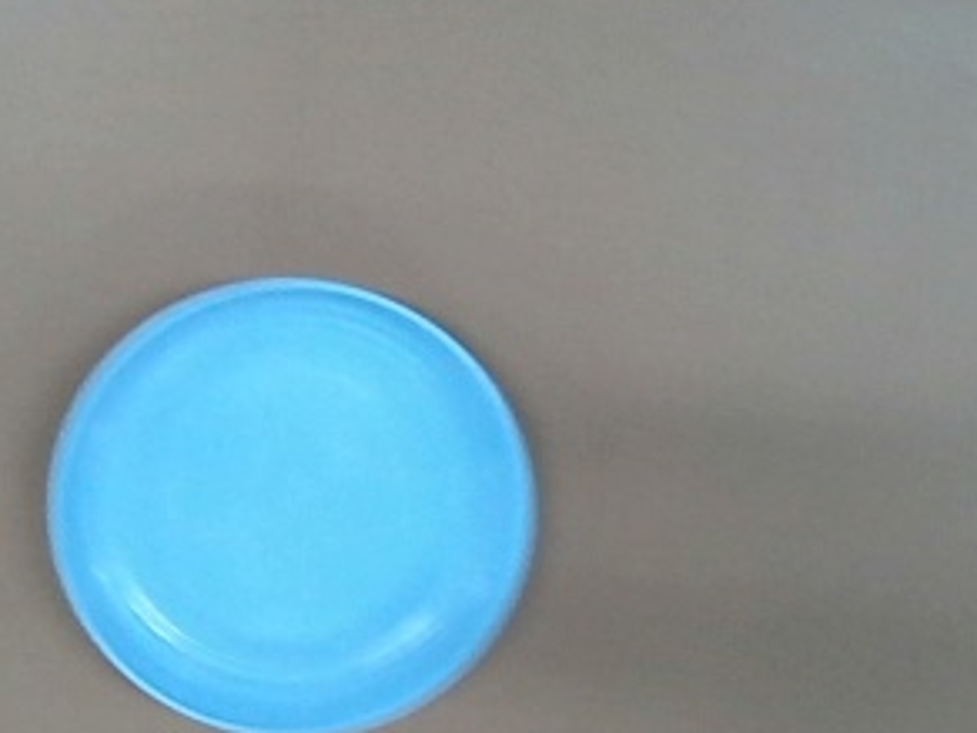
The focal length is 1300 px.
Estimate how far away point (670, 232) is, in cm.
53.7
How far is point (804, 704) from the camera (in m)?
0.584
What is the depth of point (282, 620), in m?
0.564
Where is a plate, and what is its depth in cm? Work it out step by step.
Location: (289, 486)
Edges: (48, 508), (533, 508)
Apparent span = 533 − 48 = 485 px
Real span ≈ 20.2 cm
Distance from the camera = focal length × real span / apparent span = 1300 × 20.2 / 485 = 54.1 cm
